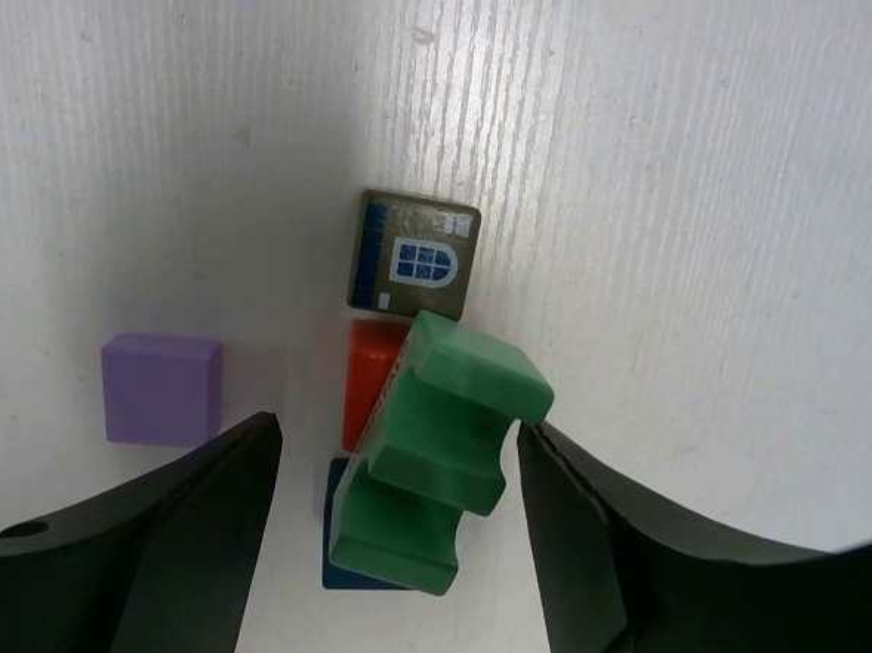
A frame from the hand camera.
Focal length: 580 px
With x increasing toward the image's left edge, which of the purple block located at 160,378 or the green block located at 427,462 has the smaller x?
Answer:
The green block.
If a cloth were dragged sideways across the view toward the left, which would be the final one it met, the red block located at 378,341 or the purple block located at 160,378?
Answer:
The purple block.
